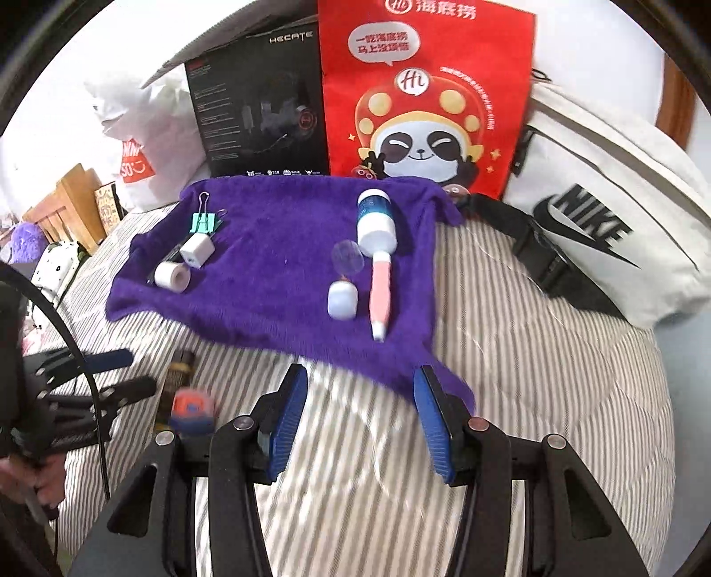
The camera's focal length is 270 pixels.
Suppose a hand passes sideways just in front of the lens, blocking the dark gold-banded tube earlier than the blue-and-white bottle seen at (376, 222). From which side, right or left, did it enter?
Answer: left
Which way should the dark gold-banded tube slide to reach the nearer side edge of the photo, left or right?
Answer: left
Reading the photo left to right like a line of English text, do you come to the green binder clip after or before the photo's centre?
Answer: before
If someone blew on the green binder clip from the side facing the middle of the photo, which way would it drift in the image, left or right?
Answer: left
